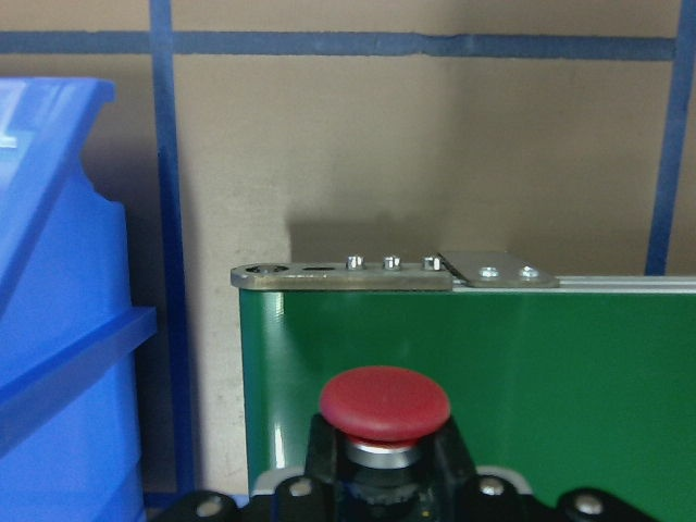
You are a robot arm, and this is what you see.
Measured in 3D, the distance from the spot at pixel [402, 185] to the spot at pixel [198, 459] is 18 centimeters.
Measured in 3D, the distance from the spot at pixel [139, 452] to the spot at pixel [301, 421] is 12 centimeters.
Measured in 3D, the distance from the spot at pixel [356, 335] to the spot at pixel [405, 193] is 9 centimeters.
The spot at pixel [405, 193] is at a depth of 24 centimeters.
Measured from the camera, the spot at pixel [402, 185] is 24 centimeters away.
